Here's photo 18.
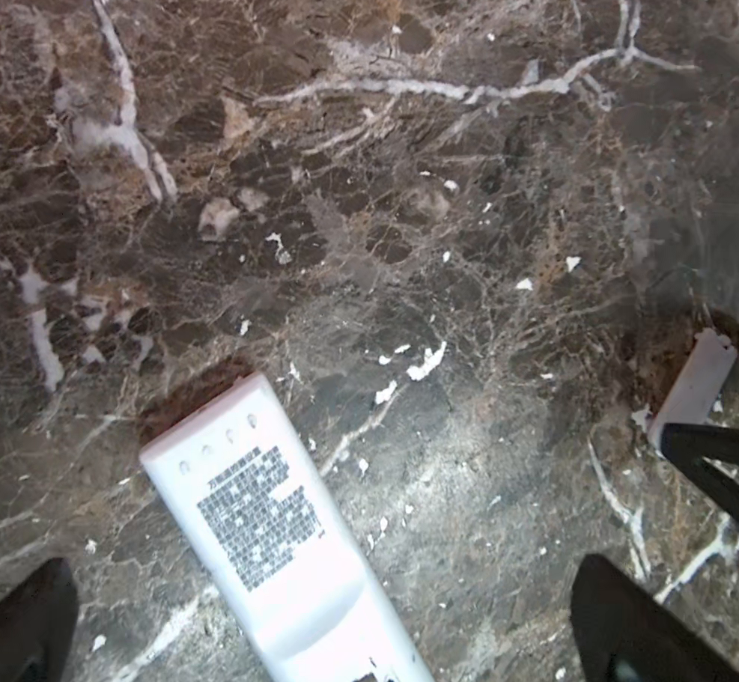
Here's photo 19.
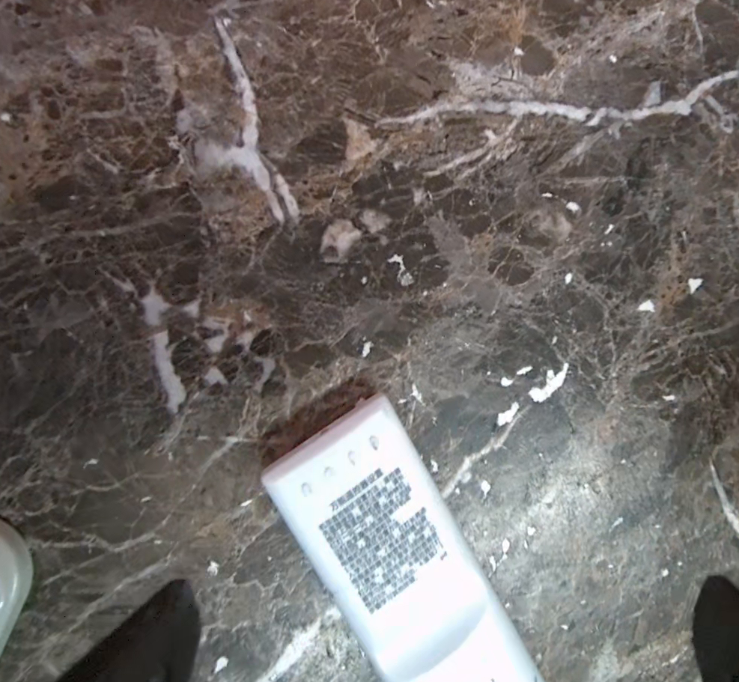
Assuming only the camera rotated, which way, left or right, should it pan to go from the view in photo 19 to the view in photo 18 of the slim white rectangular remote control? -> right
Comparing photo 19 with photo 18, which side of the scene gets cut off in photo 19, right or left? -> right
